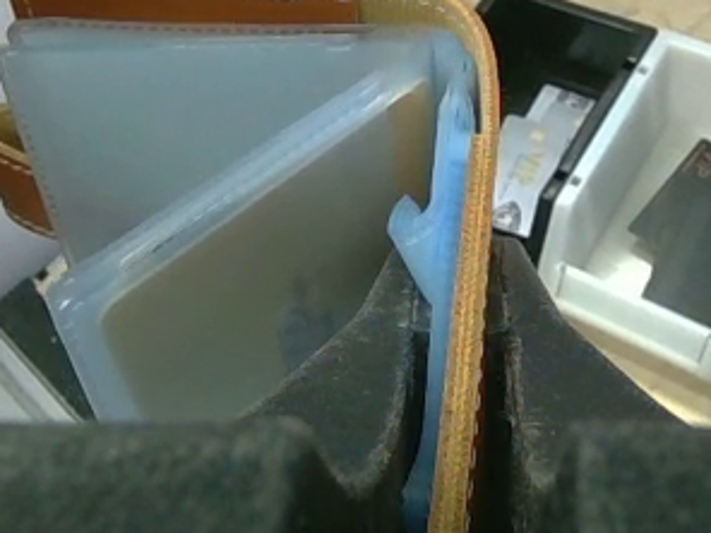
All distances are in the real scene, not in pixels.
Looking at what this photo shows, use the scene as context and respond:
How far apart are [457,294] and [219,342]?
4.4 cm

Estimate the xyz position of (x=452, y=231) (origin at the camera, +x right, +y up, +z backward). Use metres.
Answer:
(0.012, 0.004, -0.113)

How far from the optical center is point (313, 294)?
0.14 metres

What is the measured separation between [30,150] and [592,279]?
432mm

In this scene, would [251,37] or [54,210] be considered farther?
[54,210]

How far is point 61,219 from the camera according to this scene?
158 mm

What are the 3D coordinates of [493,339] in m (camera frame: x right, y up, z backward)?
(0.015, -0.008, -0.103)

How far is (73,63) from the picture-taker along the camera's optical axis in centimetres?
14.1

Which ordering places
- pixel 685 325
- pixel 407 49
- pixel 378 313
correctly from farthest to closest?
pixel 685 325 → pixel 407 49 → pixel 378 313

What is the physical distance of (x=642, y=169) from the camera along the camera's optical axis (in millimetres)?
591

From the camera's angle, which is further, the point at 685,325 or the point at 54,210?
the point at 685,325

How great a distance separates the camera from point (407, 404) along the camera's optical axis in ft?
0.29

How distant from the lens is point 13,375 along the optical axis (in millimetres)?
674

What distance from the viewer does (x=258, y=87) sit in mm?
140

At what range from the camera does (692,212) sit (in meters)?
0.57

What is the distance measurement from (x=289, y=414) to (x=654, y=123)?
0.54m

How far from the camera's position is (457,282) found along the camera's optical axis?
104 millimetres

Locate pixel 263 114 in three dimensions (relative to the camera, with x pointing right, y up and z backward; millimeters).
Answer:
(-14, 23, -142)

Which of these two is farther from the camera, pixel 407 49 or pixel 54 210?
pixel 54 210

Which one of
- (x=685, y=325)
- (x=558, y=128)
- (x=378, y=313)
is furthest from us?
(x=558, y=128)

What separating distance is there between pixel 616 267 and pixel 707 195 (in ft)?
0.24

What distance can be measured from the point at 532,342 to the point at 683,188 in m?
0.52

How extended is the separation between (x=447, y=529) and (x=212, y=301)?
0.192 ft
